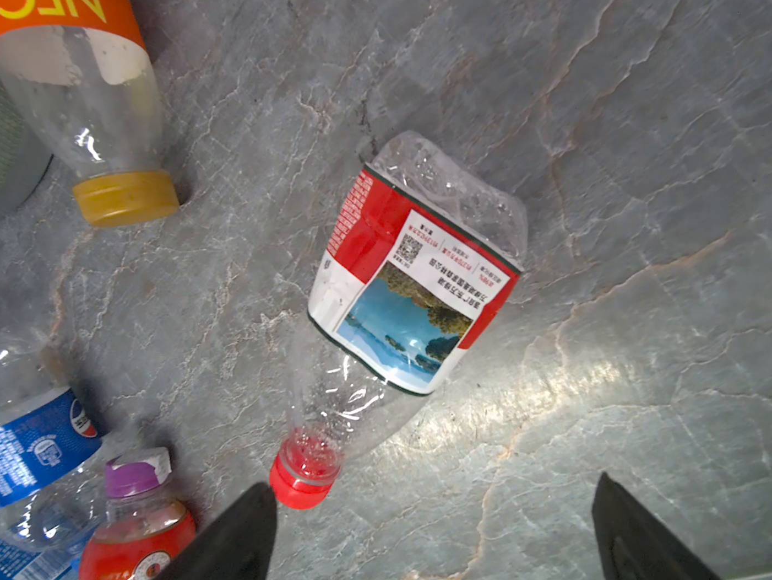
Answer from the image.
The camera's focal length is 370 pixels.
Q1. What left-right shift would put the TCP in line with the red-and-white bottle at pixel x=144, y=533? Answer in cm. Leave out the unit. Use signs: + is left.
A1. 17.0

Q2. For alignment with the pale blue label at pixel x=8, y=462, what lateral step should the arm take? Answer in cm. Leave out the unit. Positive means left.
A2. 24.0

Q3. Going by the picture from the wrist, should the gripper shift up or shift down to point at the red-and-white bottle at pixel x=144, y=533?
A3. down

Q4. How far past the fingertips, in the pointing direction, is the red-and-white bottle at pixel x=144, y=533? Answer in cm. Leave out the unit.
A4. 7.6

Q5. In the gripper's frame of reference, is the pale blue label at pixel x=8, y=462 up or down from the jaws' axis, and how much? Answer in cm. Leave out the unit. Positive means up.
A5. -8.9

